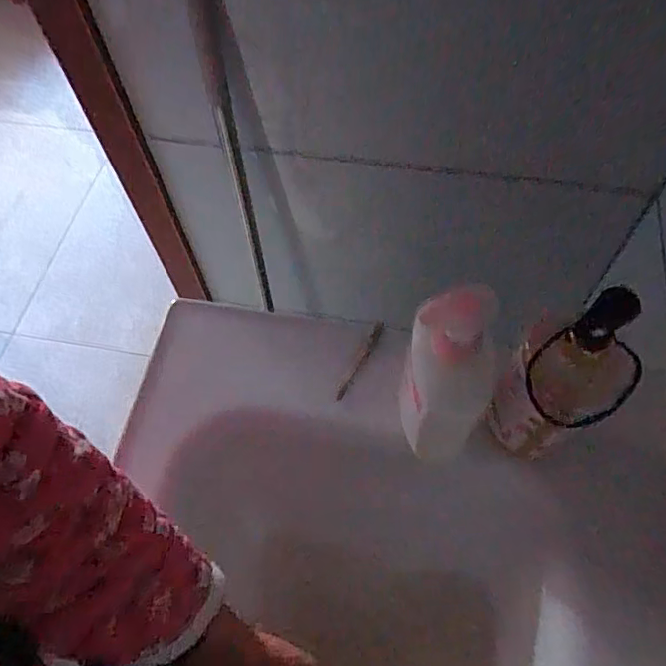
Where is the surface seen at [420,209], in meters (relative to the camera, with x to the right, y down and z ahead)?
(0.129, -0.181, 0.819)

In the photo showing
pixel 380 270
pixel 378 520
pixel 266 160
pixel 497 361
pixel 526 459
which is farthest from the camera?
pixel 380 270

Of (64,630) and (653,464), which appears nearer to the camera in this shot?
(64,630)

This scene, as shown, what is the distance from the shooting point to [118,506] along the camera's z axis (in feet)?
1.100

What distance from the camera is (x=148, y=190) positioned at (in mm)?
823

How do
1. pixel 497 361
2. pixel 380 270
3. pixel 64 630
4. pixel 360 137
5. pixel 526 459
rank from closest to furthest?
1. pixel 64 630
2. pixel 497 361
3. pixel 526 459
4. pixel 360 137
5. pixel 380 270

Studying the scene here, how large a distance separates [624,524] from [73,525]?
39.6 centimetres

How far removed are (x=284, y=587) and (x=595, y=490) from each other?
29.6 cm

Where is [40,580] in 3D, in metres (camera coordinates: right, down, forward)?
(-0.164, 0.139, 0.311)

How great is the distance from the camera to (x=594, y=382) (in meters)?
0.362

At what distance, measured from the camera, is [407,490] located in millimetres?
503

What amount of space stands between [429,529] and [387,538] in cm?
4.1

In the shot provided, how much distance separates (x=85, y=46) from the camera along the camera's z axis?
628 millimetres

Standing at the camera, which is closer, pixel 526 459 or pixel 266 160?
pixel 526 459

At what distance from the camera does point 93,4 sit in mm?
580

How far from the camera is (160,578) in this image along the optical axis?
13.03 inches

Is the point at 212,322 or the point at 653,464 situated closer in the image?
the point at 653,464

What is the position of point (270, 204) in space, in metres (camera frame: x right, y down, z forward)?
(-0.096, -0.198, 0.858)

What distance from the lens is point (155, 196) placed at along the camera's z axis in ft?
2.730

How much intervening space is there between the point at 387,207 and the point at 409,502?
46.7 cm

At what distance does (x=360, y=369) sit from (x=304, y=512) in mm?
149

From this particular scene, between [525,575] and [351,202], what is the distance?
0.543 m

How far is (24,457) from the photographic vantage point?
299 millimetres
